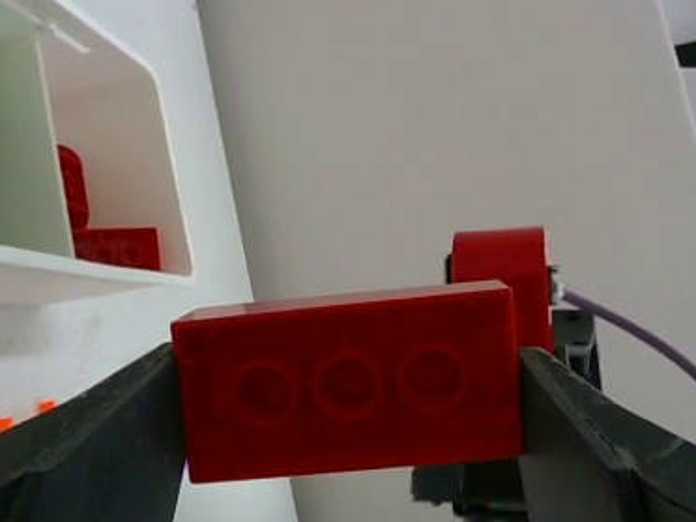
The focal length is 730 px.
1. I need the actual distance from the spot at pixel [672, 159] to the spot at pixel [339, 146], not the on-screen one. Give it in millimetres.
approximately 386 mm
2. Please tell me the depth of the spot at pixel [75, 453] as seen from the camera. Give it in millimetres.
approximately 91 mm
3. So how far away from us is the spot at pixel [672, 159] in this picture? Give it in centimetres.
approximately 80.7 cm
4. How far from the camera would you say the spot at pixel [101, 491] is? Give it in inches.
approximately 3.8 in
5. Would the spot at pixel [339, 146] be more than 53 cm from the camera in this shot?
yep
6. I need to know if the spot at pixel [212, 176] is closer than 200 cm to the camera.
yep
